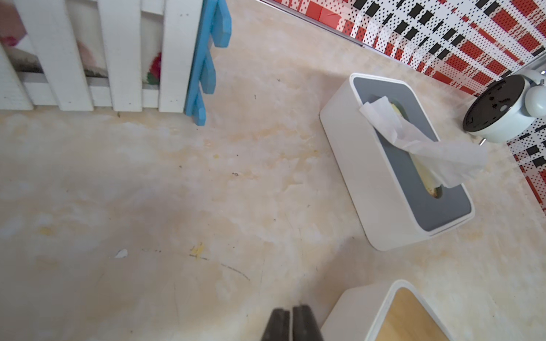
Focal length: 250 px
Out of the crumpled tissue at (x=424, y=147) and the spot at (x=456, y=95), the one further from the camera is the spot at (x=456, y=95).
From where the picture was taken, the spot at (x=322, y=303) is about 8 inches away.
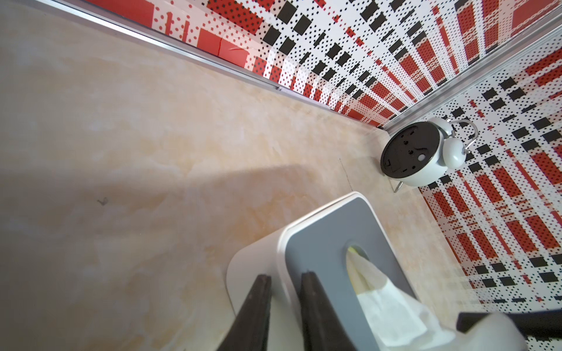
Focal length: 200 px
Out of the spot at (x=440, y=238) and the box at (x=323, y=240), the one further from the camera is the spot at (x=440, y=238).
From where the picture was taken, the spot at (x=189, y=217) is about 5 inches away.
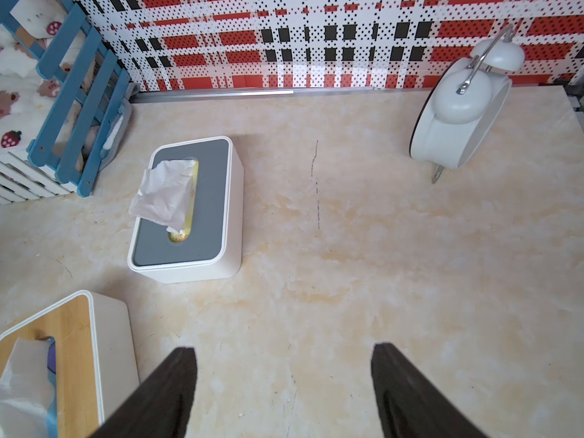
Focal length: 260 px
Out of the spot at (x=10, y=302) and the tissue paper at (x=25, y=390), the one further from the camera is the spot at (x=10, y=302).
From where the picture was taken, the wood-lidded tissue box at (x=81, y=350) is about 10 inches away.
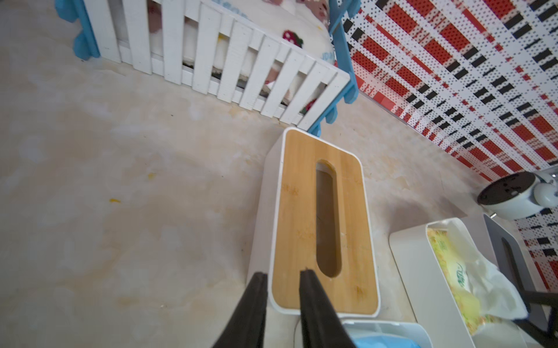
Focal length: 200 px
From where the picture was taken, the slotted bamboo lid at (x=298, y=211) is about 7 inches away.
